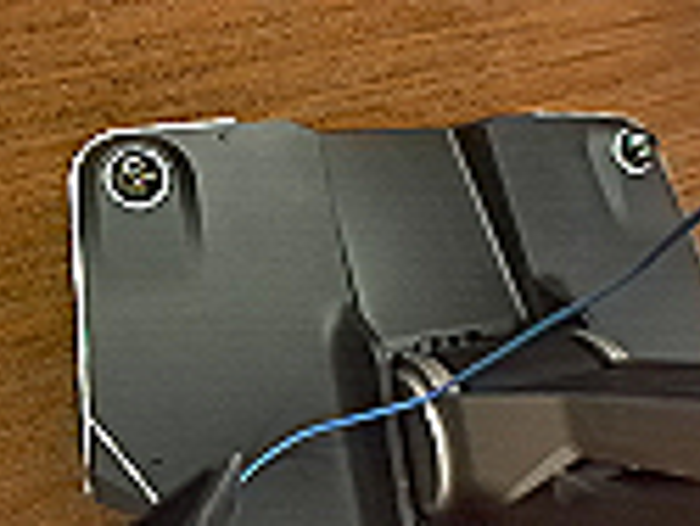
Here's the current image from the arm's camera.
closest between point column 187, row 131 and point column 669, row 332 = point column 187, row 131
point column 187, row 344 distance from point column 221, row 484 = 31.9 centimetres
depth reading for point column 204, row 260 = 42.7 centimetres
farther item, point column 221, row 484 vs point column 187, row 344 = point column 187, row 344
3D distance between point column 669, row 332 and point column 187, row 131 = 54.4 centimetres
